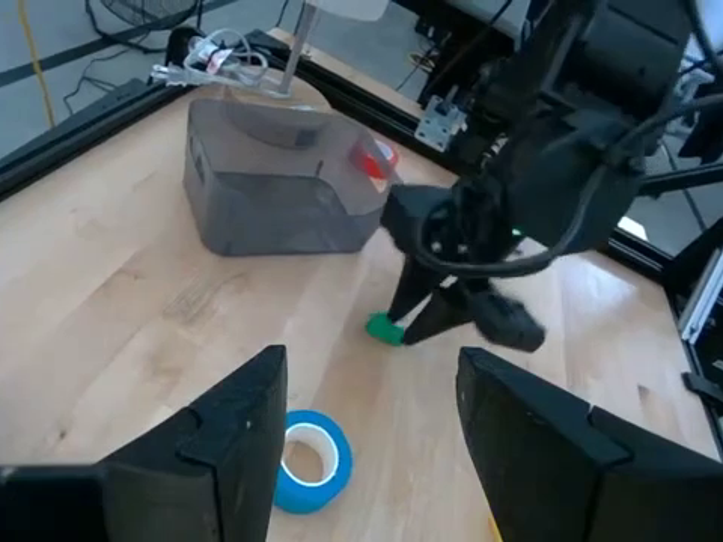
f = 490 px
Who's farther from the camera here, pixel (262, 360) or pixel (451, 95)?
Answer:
Pixel (451, 95)
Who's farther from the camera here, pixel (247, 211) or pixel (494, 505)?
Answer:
Pixel (247, 211)
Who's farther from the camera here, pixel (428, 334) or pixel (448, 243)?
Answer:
Pixel (428, 334)
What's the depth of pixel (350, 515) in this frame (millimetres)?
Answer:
Approx. 326 mm
